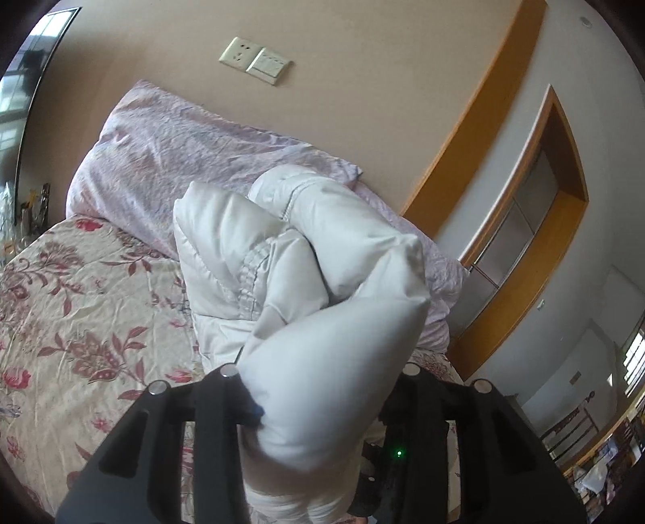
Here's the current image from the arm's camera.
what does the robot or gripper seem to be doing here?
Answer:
It seems to be handling a puffy white padded garment or similar item over the bed, maybe to fold or move it.
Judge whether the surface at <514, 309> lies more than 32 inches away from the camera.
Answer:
yes
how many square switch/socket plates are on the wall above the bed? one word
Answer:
Two
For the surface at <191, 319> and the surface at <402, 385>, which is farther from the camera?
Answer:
the surface at <191, 319>
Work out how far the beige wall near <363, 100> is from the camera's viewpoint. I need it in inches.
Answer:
21.4 inches
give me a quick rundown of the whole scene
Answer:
A tilted view of a bedroom, with a flower-patterned bedspread and a pale purple patterned pillow against a beige wall. A mirror or glossy dark-framed panel is at the left edge, and wood-trimmed openings lead to a brighter area on the right. Black gripper parts fill the bottom of the frame.
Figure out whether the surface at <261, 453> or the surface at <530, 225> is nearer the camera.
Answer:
the surface at <261, 453>
